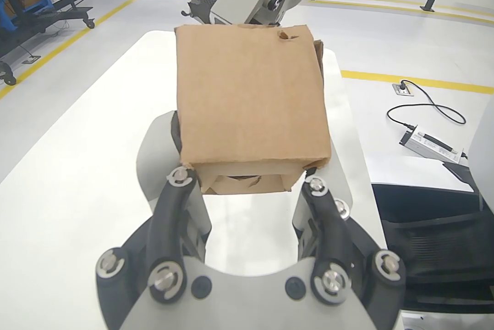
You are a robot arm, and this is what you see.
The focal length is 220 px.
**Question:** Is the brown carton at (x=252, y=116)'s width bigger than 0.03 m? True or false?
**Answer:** True.

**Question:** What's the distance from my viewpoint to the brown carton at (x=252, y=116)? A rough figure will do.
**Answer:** 0.10 m.

